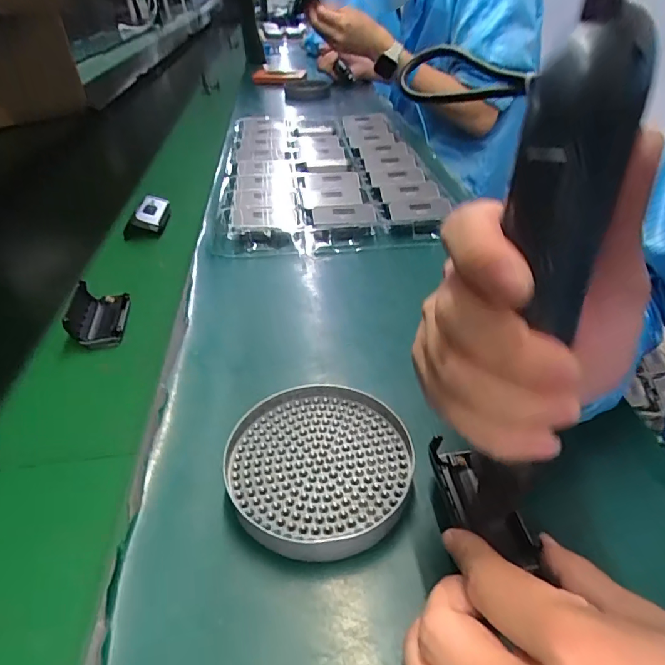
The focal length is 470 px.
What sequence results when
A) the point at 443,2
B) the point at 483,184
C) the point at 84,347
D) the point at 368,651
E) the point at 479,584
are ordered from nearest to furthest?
the point at 479,584
the point at 368,651
the point at 84,347
the point at 443,2
the point at 483,184

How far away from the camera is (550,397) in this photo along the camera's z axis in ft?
0.58

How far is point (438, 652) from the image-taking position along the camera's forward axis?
179mm

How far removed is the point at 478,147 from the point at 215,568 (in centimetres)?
91.2

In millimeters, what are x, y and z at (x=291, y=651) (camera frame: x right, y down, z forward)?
(-19, 151, 220)

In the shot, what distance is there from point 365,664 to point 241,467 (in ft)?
0.41

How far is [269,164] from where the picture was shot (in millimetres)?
690

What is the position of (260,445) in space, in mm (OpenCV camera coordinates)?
(-47, 74, 303)

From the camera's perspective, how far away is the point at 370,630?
8.88 inches

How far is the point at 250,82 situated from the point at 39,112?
49.8cm

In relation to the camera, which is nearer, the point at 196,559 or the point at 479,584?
the point at 479,584

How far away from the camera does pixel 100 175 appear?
1.34m

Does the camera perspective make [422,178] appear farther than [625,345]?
Yes

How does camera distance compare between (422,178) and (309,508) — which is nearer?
(309,508)

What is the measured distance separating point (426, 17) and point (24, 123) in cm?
90.1

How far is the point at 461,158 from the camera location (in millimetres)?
943

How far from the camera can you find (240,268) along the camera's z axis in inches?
19.89

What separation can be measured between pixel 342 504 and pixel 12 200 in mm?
1342

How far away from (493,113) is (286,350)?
2.456ft

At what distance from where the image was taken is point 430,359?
20.0 cm

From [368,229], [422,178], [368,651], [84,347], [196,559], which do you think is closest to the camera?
[368,651]

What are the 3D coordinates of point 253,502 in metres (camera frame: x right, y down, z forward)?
(-0.046, 0.099, 0.270)

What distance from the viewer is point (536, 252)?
0.574 feet
